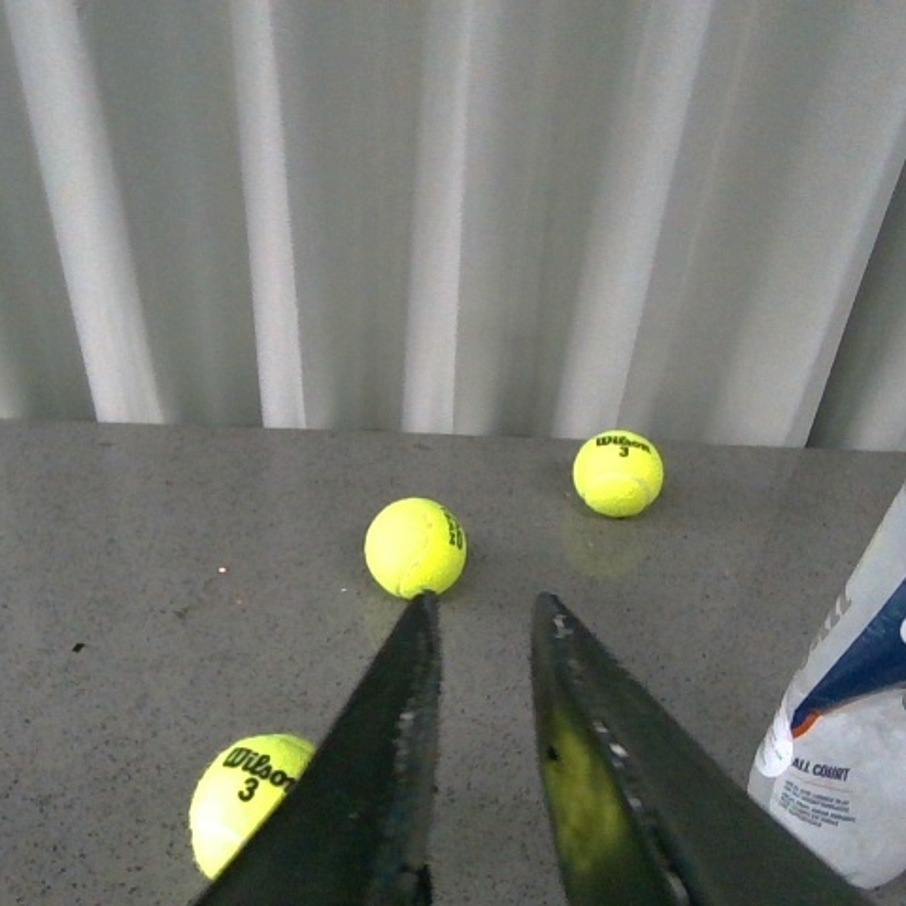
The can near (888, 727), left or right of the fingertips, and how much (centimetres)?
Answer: 18.6 centimetres right
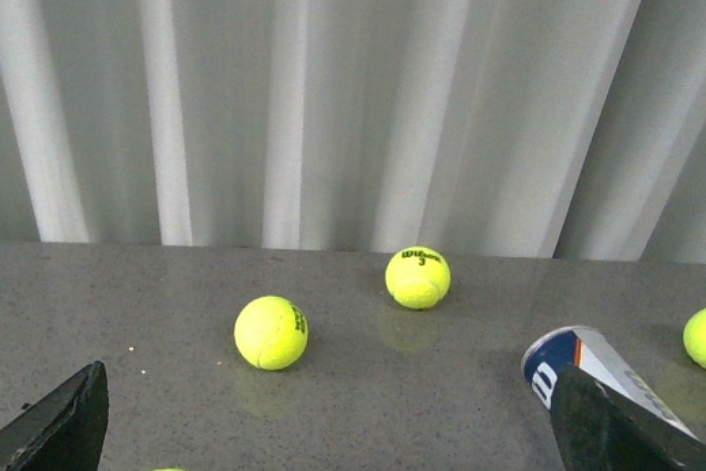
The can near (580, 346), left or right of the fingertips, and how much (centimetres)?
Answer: 23.0 centimetres right
